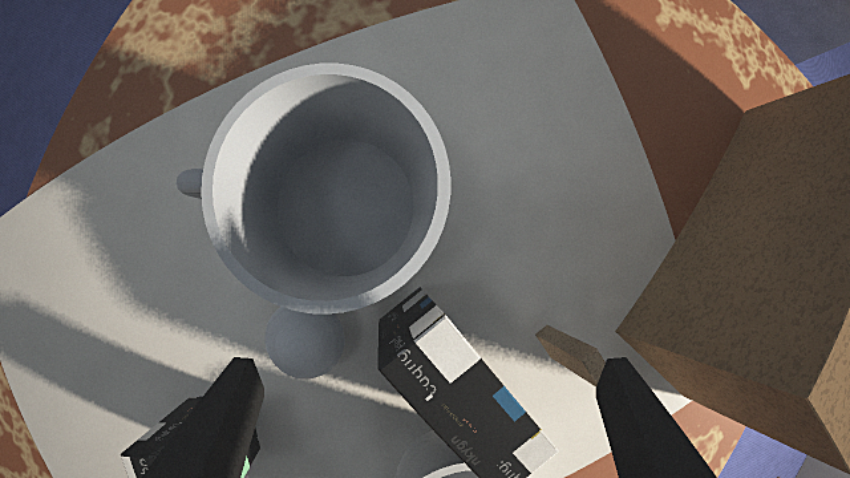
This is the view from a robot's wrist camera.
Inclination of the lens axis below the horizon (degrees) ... 84
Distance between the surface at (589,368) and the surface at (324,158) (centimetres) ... 18
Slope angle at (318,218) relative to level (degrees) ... 0
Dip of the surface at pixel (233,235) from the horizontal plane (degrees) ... 89
